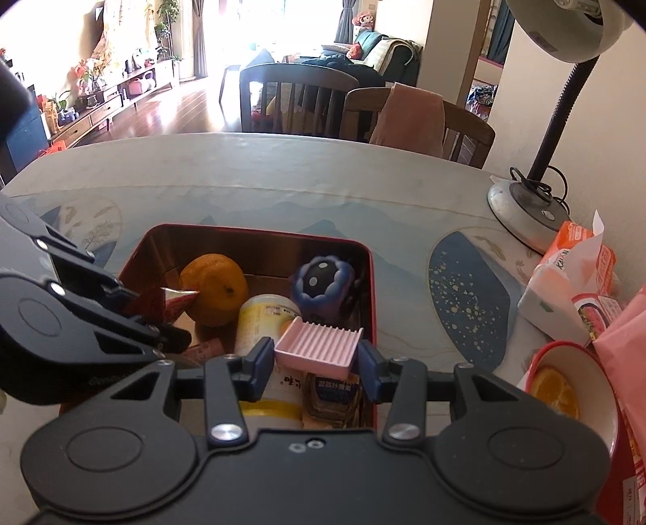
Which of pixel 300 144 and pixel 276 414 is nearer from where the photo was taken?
pixel 276 414

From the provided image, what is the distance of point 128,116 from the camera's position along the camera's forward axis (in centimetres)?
267.4

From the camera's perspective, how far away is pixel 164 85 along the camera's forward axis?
10.149 ft

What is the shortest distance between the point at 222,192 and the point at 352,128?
22.85 inches

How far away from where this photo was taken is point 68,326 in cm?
7.5

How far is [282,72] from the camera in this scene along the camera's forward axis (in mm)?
900

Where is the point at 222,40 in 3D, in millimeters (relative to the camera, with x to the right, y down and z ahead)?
(-1422, -3501, 3299)

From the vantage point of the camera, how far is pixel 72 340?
0.236 ft

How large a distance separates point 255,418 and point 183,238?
15.8 centimetres

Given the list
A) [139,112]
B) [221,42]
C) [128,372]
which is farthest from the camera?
[221,42]

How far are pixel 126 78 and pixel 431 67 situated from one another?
3.196 meters

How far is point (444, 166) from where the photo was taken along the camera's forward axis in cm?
46.4

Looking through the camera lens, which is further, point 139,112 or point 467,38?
point 139,112

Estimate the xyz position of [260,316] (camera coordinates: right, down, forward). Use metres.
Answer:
(-0.036, 0.025, 0.184)

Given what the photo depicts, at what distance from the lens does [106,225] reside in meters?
0.308

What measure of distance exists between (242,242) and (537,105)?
821 mm

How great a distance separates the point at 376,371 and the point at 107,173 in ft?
1.682

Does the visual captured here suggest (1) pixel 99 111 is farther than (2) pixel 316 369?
Yes

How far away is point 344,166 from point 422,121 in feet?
1.615

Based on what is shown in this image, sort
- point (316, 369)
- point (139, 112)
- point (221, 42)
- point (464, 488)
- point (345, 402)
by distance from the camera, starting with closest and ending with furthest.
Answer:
point (464, 488), point (316, 369), point (345, 402), point (139, 112), point (221, 42)

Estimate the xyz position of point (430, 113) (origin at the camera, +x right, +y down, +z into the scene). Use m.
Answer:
(0.318, -0.459, 0.718)

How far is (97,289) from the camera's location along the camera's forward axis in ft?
0.447

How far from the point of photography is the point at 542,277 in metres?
0.233
